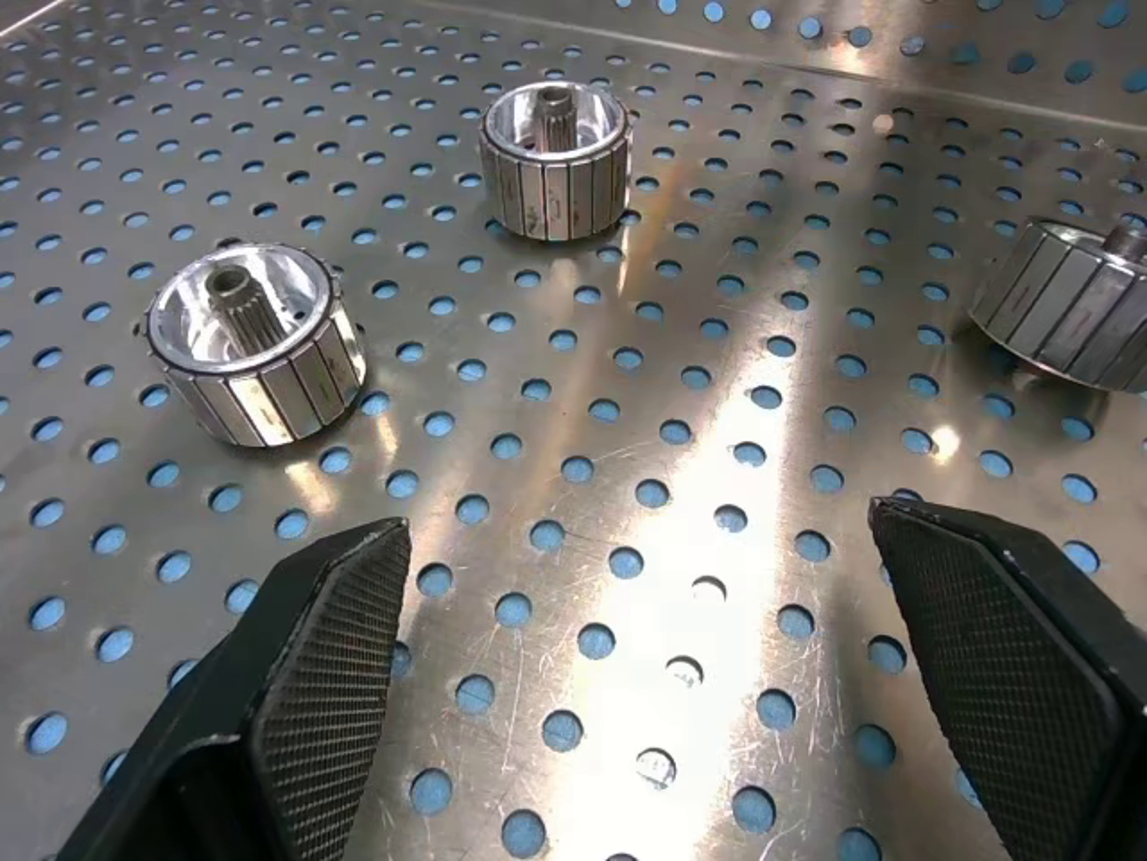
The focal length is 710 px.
Compared to 0.02 metres, is the metal roller at (253, 339) wider?
[a] No
[b] Yes
b
what depth is the metal roller at (253, 339) at
[a] 0.299 metres
[b] 0.197 metres
[c] 0.129 metres
[d] 0.455 metres
c
